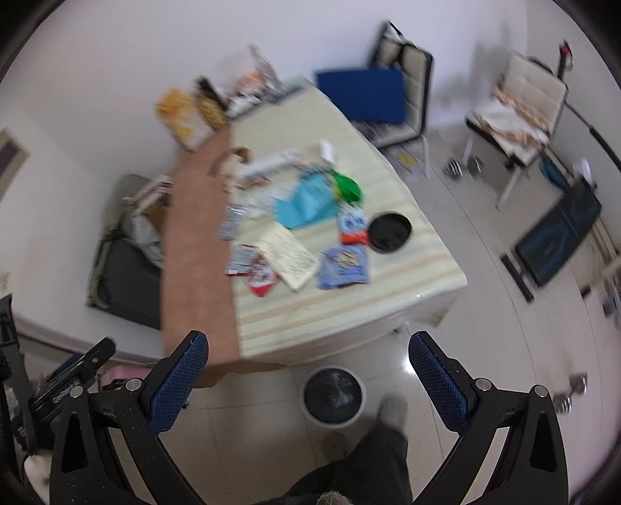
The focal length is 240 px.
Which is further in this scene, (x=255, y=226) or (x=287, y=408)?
(x=287, y=408)

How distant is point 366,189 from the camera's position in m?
0.532

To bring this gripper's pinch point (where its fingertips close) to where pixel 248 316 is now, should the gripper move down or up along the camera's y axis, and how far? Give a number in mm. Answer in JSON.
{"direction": "down", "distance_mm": 72}

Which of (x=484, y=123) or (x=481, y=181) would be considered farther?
(x=481, y=181)

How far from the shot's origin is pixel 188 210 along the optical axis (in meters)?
0.712

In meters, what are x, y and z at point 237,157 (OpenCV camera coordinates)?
(-0.233, -0.368, 0.745)

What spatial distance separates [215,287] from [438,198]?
4.385 feet

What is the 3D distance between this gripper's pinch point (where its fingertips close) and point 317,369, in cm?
83.6

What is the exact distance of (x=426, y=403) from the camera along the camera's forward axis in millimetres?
859

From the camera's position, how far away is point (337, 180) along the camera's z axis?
49.9 centimetres

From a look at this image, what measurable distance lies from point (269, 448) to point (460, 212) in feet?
5.541

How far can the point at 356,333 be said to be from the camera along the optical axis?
0.479 metres

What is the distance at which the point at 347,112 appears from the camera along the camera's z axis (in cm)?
104.5

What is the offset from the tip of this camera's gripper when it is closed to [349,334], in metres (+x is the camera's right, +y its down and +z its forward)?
(0.086, 0.103, 0.333)

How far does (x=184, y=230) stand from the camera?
677 millimetres

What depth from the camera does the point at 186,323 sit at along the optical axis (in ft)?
1.738

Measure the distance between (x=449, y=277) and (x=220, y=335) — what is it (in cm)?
48.6

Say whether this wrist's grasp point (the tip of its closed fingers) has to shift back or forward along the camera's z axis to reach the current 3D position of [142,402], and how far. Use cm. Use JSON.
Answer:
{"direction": "back", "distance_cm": 6.7}

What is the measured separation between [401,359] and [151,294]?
134.5cm

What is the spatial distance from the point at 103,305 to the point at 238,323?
948 mm

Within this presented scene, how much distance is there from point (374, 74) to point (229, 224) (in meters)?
0.961

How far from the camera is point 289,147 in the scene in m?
0.685

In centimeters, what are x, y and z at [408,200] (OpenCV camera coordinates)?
(22.9, -14.2, 48.9)

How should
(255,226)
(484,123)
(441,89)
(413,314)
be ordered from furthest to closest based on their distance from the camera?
(441,89)
(484,123)
(255,226)
(413,314)

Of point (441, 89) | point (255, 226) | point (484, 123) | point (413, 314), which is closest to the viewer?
point (413, 314)

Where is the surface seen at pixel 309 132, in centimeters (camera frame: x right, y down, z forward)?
(1.2, -42.1, 68.8)

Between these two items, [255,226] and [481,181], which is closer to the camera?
[255,226]
